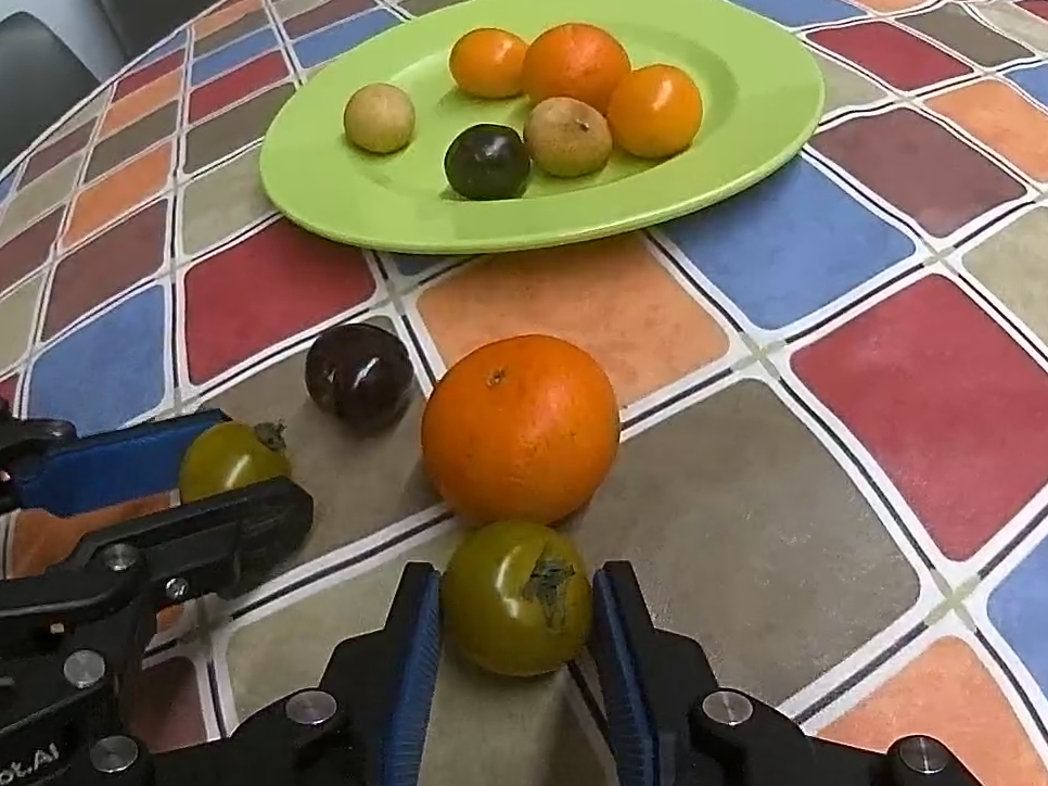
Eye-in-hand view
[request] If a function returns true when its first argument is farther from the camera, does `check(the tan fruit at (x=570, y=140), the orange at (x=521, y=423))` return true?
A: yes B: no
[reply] A
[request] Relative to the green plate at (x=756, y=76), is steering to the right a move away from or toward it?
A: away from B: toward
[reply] B
